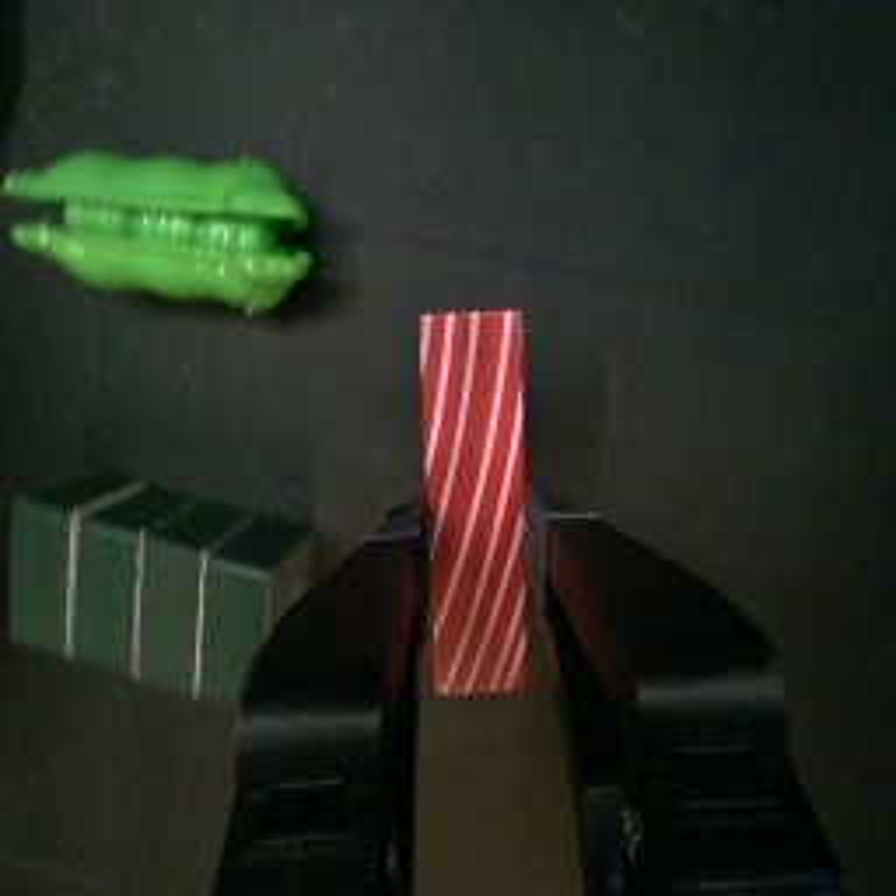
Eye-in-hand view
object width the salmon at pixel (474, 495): 23 mm
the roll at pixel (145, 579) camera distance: 170 mm
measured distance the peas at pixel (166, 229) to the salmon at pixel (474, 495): 119 mm
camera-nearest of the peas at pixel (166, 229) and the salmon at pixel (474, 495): the salmon
